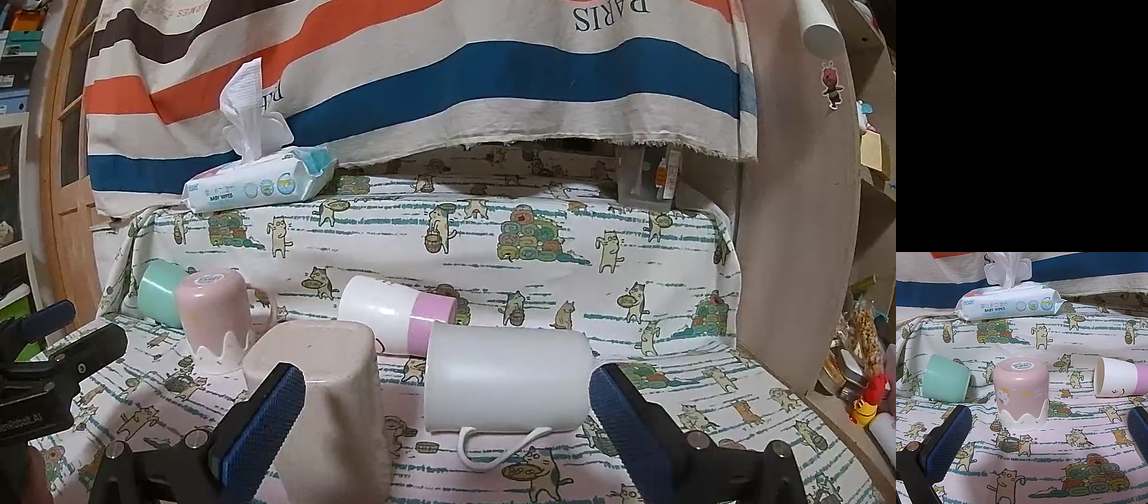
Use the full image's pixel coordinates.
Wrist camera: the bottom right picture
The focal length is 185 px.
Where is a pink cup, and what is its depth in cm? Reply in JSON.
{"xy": [1021, 393], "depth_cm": 24.1}
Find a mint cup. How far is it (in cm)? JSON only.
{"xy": [945, 379], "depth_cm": 31.1}
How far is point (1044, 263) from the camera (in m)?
0.408
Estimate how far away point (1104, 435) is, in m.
0.246
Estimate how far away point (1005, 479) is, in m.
0.170
